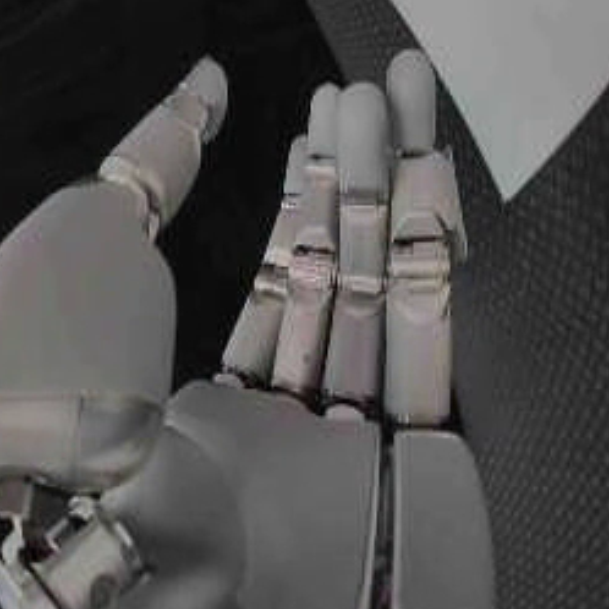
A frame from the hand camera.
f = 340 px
Quick check: how far is point (495, 267) from point (18, 6)? Answer in cm. Going straight from point (495, 267) to point (18, 6) covers 172.7 centimeters.
Find the depth of point (35, 50). Answer in cm. The image puts point (35, 50) at a depth of 74.8 centimeters.
Is point (463, 353) further back in the scene than point (487, 245)? Return a boolean. True
What's the distance from my viewpoint to point (35, 25)? Answer in cm. The distance between the camera and point (35, 25) comes out to 76.3 centimeters.
Point (18, 6) — depth? Answer in cm. The depth of point (18, 6) is 77.0 centimeters.
What's the camera depth reading for point (15, 67)? Answer in cm. The range from the camera to point (15, 67) is 72.9 centimeters.
Checking: how far is point (495, 267) from my camera right now? Answer in cm. Measured from the camera, point (495, 267) is 23.2 centimeters away.
